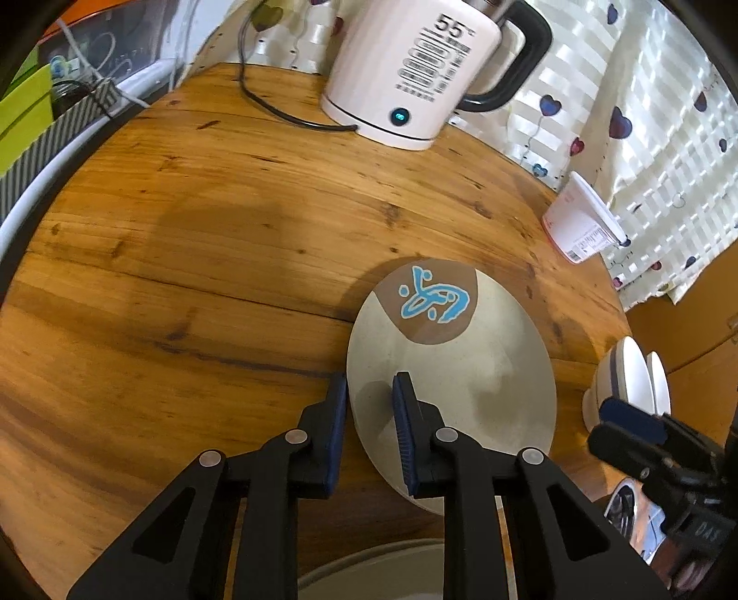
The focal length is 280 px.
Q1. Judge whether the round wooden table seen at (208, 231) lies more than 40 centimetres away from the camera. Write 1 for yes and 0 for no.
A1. 0

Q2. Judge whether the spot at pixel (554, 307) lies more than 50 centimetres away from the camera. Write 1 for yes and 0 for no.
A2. 0

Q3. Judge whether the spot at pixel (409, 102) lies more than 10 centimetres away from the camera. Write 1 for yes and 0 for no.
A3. 1

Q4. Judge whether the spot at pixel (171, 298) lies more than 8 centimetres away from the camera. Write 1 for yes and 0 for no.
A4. 1

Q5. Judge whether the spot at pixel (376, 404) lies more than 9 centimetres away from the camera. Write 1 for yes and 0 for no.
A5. 1

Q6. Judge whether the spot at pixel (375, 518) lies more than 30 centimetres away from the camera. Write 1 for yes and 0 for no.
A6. 0

